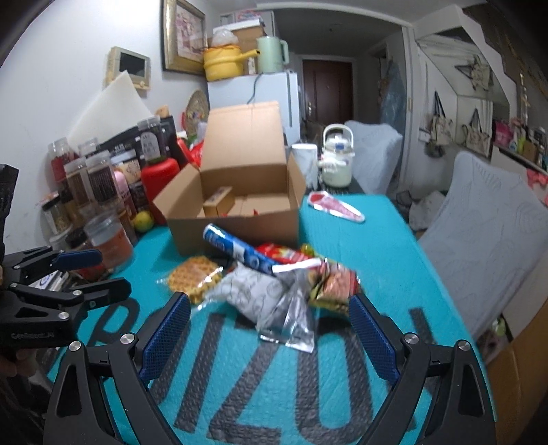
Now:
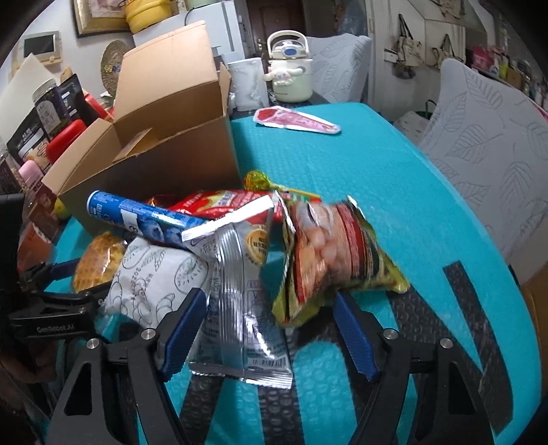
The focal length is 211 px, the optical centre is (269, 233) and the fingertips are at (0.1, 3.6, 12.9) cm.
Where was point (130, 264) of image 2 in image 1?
[241, 275]
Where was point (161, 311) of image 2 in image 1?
[257, 301]
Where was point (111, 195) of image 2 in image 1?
[224, 231]
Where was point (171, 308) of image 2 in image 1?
[263, 301]
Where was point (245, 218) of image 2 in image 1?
[307, 267]
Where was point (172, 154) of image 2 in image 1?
[263, 222]
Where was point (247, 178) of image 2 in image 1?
[302, 247]
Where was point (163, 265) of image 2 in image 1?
[261, 280]
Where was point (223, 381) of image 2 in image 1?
[279, 345]
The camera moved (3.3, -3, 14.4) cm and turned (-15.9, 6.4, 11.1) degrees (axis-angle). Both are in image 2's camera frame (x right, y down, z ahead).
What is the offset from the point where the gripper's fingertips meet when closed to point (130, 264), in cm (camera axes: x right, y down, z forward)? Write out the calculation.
Match in image 1: (241, 275)
Lens distortion: too large to triangulate
Depth ≈ 12.1 cm
Right of the camera ≈ -9.6 cm
Down from the camera ≈ 2.1 cm
Offset = (right, down, depth) − fingertips = (-9.6, 2.1, 12.1) − (0.1, 3.6, 12.9) = (-9.7, -1.5, -0.8) cm
Would closing now pinch that exact spot? no
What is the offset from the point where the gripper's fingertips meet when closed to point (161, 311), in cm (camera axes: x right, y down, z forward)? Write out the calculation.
Match in image 1: (257, 301)
Lens distortion: too large to triangulate
Depth ≈ 11.1 cm
Right of the camera ≈ -6.6 cm
Down from the camera ≈ 4.8 cm
Offset = (right, down, depth) − fingertips = (-6.6, 4.8, 11.1) − (0.1, 3.6, 12.9) = (-6.7, 1.2, -1.8) cm
Would closing now pinch that exact spot? no
